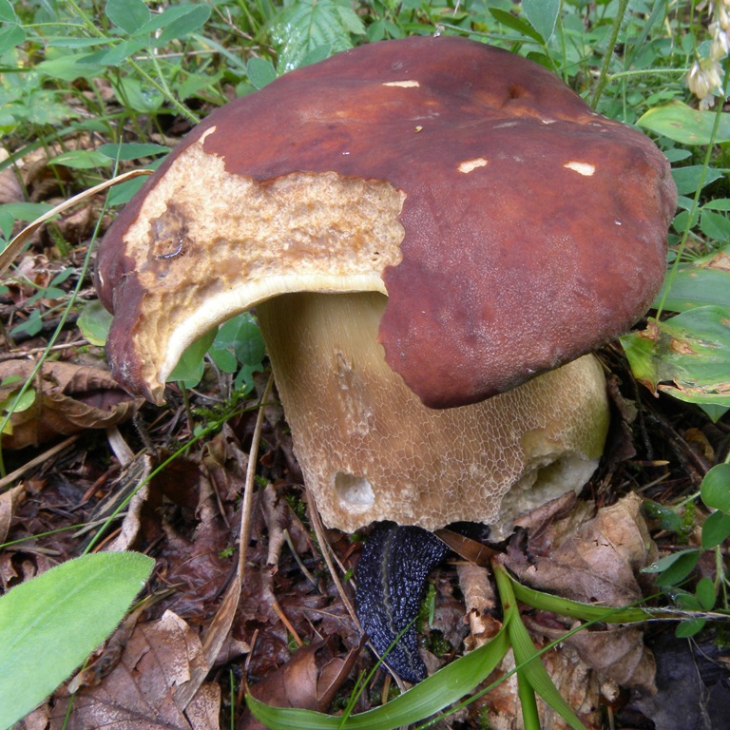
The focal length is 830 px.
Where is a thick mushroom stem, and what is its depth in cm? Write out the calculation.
Pixel: (414, 438)
Edge pixels: (278, 382), (590, 476)
Size in the image = sqrt((590 - 278)**2 + (476 - 382)**2) = 326 px
Real size ~ 9.2 cm
Distance from the camera = focal length * real size / size in the image = 830 * 9.2 / 326 = 23.4 cm
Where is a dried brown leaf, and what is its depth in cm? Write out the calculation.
Pixel: (595, 578)
Edge pixels: (577, 506), (622, 685)
Size in the image = sqrt((622 - 577)**2 + (685 - 506)**2) = 185 px
Real size ~ 5.2 cm
Distance from the camera = focal length * real size / size in the image = 830 * 5.2 / 185 = 23.3 cm
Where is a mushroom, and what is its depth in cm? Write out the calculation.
Pixel: (404, 271)
Edge pixels: (112, 227), (643, 310)
Size in the image = sqrt((643 - 112)**2 + (310 - 227)**2) = 537 px
Real size ~ 12.6 cm
Distance from the camera = focal length * real size / size in the image = 830 * 12.6 / 537 = 19.5 cm
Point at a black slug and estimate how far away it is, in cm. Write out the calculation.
Pixel: (396, 592)
Edge pixels: (394, 672), (398, 526)
Size in the image = sqrt((398 - 394)**2 + (672 - 526)**2) = 146 px
Real size ~ 4.2 cm
Distance from the camera = focal length * real size / size in the image = 830 * 4.2 / 146 = 23.9 cm
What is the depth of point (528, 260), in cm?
17.2
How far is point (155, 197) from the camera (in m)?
0.205
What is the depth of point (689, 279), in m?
0.239
